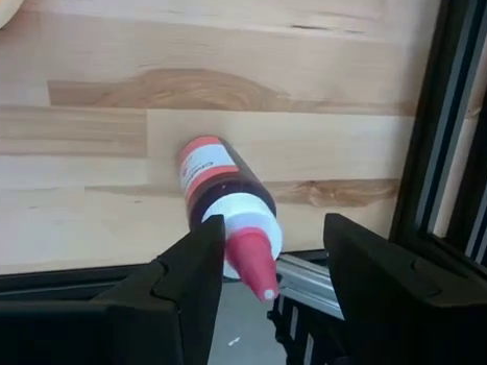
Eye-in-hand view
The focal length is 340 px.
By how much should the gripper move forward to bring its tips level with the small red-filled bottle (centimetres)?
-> 2.3 centimeters
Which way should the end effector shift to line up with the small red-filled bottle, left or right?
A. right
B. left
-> B
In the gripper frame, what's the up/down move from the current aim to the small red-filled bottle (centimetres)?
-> 0.5 centimeters up
